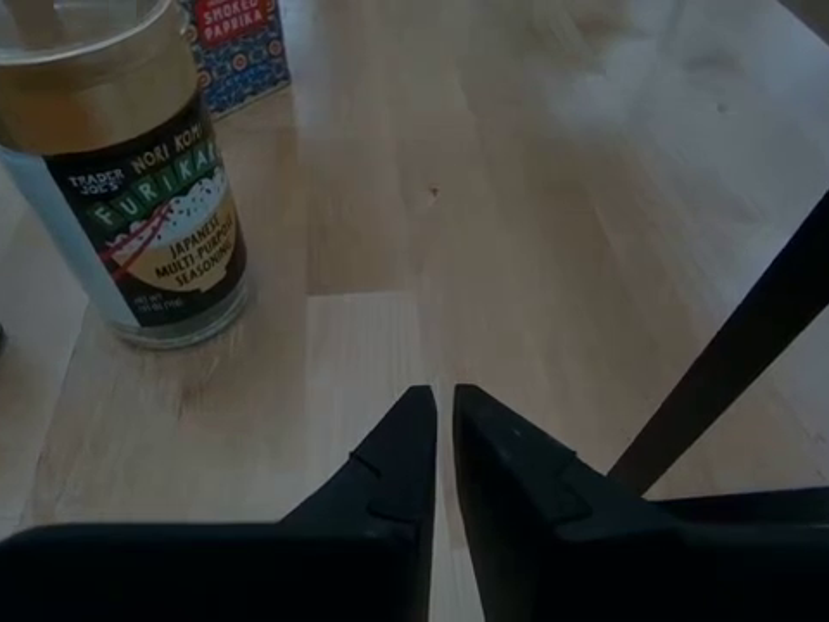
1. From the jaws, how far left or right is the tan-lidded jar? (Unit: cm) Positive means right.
-8.5
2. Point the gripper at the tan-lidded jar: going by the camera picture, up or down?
up
